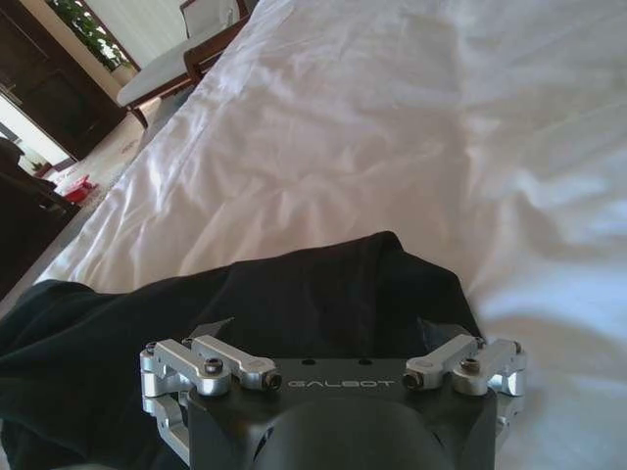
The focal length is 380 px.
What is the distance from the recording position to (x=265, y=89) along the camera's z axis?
0.646 meters

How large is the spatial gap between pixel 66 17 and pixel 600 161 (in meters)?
5.607

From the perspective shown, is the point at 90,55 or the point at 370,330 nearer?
the point at 370,330

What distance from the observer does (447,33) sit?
1.524 feet

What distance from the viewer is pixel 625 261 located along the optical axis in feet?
0.661

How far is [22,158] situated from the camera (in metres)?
3.314

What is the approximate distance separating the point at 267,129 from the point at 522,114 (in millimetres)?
324

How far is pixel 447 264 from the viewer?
10.25 inches

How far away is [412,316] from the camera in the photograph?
9.08 inches

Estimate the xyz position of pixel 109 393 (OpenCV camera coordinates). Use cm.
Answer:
(-15.9, 12.4, 30.3)

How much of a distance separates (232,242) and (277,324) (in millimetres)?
153

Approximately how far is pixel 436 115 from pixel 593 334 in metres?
0.261

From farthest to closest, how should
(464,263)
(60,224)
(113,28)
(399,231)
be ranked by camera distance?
1. (113,28)
2. (60,224)
3. (399,231)
4. (464,263)

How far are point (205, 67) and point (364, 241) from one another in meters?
1.774

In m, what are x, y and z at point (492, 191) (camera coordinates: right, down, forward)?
(0.136, -0.034, 0.283)

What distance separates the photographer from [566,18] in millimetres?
366

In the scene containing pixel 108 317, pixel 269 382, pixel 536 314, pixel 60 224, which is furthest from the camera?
pixel 60 224

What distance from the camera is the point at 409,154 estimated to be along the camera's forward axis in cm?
36.4

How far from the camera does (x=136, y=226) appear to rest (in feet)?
1.737

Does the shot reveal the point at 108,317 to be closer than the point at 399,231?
No

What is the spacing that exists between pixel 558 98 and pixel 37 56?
17.088 feet

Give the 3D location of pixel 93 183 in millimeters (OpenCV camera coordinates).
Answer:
(-1906, -482, 3375)

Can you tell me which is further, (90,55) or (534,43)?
(90,55)
